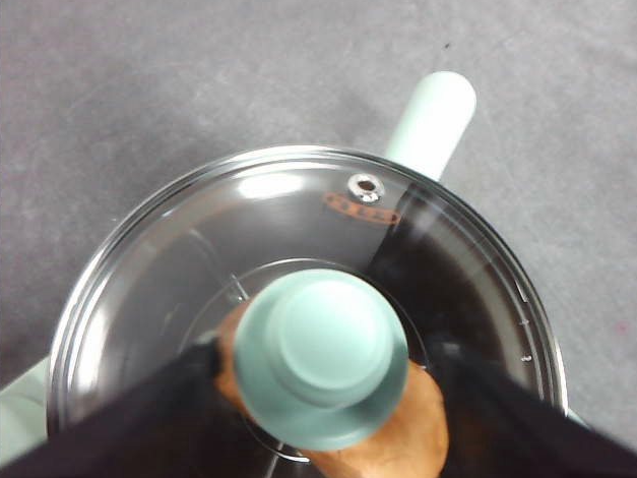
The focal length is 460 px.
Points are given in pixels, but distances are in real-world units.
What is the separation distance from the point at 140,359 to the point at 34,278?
182 mm

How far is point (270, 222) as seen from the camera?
0.572ft

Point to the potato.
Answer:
(401, 437)

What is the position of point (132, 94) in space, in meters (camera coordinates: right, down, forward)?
(-0.139, -0.109, 0.351)

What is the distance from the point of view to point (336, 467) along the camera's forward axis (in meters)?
0.124

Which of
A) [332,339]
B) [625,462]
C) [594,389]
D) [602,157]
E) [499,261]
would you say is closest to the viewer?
[625,462]

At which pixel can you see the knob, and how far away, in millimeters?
(319, 354), 107 millimeters

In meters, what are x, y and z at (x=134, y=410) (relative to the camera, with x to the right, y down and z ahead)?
(-0.034, 0.031, 0.086)

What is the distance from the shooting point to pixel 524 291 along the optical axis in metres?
0.163

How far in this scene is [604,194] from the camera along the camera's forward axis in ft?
1.157

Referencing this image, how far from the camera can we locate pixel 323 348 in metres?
0.107

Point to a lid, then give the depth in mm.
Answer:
(298, 299), 111 mm

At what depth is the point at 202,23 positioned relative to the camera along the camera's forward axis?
1.258 feet

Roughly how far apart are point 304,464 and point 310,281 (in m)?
0.091

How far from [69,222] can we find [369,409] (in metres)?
0.265

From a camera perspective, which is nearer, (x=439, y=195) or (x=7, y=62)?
(x=439, y=195)

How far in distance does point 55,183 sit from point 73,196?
0.017 meters

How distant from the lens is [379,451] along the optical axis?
12.5 cm

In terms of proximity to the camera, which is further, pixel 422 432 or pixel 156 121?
pixel 156 121

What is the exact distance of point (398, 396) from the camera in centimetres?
12.3
